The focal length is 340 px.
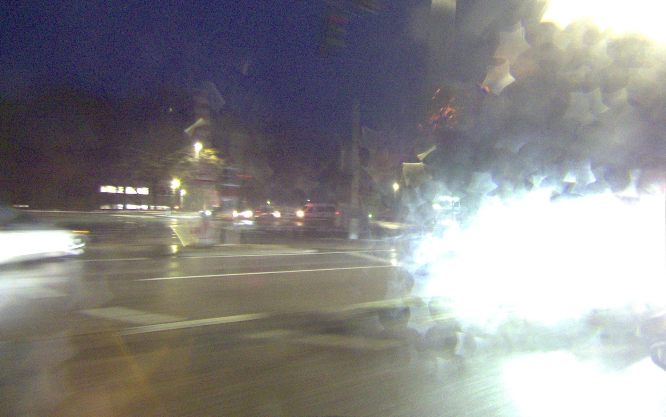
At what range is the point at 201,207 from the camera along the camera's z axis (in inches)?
483

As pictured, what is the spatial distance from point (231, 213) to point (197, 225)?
50.7 inches

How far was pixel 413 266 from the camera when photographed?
5164 mm

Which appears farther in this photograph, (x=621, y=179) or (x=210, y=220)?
(x=210, y=220)

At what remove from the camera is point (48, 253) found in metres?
9.01

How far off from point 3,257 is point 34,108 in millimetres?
50678

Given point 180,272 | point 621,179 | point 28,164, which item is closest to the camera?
point 621,179

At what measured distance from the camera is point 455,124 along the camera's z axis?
5.00 metres

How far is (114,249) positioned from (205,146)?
4.39 metres

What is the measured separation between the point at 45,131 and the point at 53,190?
1539cm

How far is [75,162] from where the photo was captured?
4109 cm

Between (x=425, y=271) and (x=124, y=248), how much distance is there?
34.7 ft

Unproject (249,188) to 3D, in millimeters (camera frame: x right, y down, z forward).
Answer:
(-3137, -803, 12426)

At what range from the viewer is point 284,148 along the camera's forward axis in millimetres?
53941

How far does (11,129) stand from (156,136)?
1771 centimetres

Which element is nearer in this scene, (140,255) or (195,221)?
(140,255)

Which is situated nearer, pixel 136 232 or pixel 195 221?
pixel 195 221

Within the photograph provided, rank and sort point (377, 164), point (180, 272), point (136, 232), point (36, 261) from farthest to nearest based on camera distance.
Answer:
1. point (377, 164)
2. point (136, 232)
3. point (180, 272)
4. point (36, 261)

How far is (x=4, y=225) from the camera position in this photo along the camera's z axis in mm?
7863

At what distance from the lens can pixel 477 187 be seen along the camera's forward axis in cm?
4349

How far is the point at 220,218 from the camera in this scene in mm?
12409

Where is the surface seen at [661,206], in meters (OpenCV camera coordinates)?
(8.27, -0.12, 8.67)

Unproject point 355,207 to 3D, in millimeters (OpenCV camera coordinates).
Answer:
(1150, -215, 20188)
